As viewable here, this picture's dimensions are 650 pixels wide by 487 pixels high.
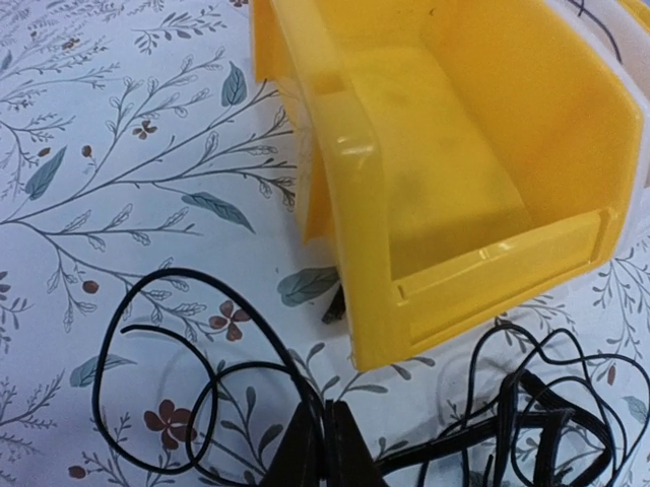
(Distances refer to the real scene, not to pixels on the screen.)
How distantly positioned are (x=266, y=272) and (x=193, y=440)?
0.07m

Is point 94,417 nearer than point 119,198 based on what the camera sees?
Yes

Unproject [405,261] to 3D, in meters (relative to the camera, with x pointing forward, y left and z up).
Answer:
(0.134, -0.033, -0.009)

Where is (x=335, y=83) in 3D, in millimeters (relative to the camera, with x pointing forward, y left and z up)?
(64, -3, 31)

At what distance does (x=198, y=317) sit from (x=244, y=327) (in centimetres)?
1.8

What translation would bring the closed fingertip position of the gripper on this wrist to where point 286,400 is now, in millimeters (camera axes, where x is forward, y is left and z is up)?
(20, 13, -6)

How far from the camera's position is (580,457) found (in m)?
0.11

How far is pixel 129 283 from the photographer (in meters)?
0.12

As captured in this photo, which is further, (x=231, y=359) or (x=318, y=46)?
(x=231, y=359)

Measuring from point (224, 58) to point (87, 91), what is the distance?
85mm

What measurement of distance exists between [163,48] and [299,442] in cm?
21.4

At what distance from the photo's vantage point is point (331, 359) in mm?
121

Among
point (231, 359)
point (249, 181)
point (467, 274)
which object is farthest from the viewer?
point (249, 181)

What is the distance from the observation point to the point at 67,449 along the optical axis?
0.09 metres

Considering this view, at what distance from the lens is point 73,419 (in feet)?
0.33

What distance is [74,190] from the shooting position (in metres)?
0.14

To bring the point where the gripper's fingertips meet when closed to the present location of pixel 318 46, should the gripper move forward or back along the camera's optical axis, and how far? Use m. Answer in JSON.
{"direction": "back", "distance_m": 0.026}

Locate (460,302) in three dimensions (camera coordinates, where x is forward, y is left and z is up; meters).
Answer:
(0.094, -0.040, -0.019)

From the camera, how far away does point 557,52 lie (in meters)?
0.10

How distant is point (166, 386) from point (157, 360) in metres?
0.01

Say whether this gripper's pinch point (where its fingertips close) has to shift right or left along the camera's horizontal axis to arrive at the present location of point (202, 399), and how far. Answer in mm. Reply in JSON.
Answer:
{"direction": "left", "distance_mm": 43}

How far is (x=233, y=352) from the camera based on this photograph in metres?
0.12

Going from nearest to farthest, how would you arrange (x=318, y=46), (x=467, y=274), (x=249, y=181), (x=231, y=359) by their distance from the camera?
(x=318, y=46) < (x=467, y=274) < (x=231, y=359) < (x=249, y=181)

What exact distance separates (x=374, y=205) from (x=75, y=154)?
16.0 centimetres

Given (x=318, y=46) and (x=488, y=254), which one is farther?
(x=488, y=254)

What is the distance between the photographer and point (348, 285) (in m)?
0.07

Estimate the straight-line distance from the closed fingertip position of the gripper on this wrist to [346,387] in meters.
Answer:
0.03
